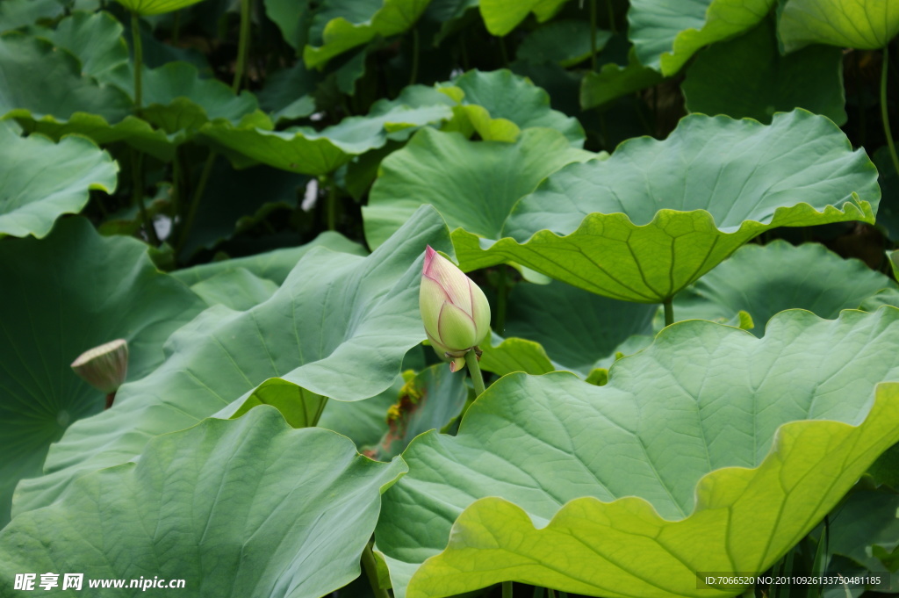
Looking at this photo, what's the depth of the flower stem at (x=138, y=62)? Give it in inches. Number only.

62.2

Is the large green lotus leaf at (x=260, y=344) more than 19 inches from where the picture was taken? Answer yes or no.

Yes

So how far is the flower stem at (x=138, y=62) from the large green lotus leaf at (x=260, y=344)? Give it in inches. Number only.

25.4

depth from camera for the thin leaf stalk at (x=196, y=200)
Give it in inches. Number only.

67.5

